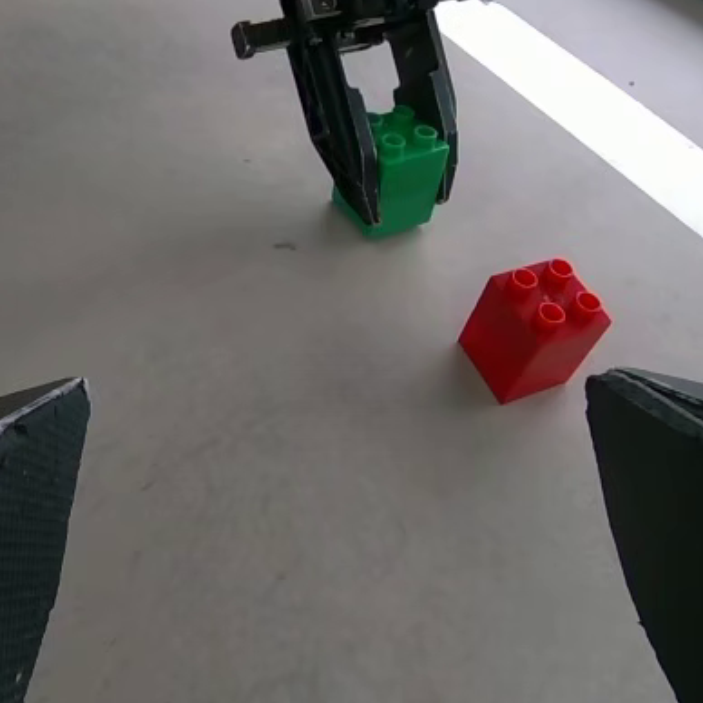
Q1. If the camera photo were rotated 360 degrees, which side of the red cube at (537, 323) would the green cube at (412, 154) appear on: left or right?
[a] right
[b] left
A1. [b] left

Q2. Which vertical rule-of-thirds line is the red cube at (537, 323) nearer to: right or left?
[a] left
[b] right
A2. [b] right

